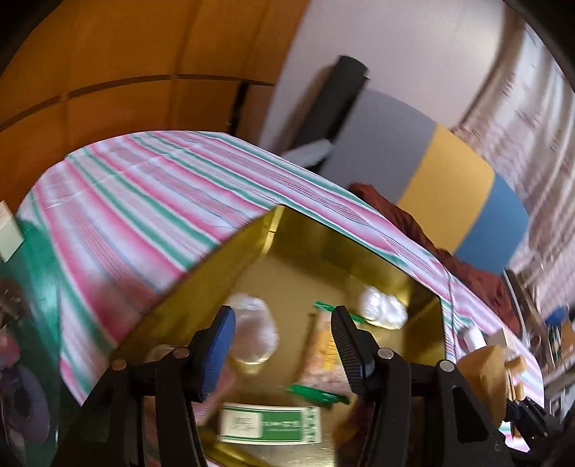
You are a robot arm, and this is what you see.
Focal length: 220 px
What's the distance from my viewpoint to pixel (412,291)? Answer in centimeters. 26.7
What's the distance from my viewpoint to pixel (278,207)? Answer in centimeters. 28.6
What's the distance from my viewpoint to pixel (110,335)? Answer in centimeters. 14.7
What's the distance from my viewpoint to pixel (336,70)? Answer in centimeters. 78.6
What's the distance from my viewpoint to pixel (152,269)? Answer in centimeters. 21.3
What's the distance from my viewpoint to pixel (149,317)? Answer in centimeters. 13.2
